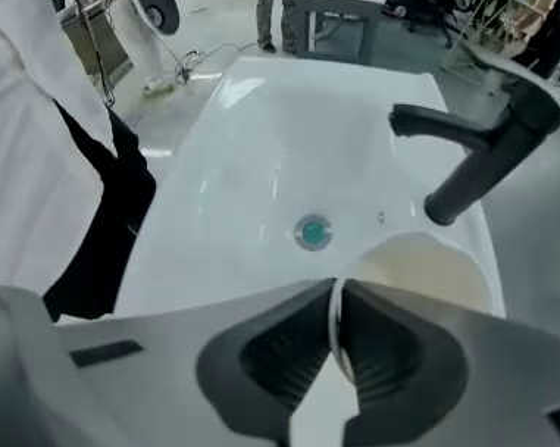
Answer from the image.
How far is point [265, 50] from where the picture was taken in centimeters?
Answer:
169.0
Check whether the distance from the camera to point [222, 281] is below 16 centimetres. (yes/no)
Answer:
No.
Identify the one closer to the camera: the faucet at [488, 155] or point [177, 274].
Answer:
faucet at [488, 155]
Between point [534, 109] and point [303, 0], which is nearer the lens?
Answer:
point [534, 109]
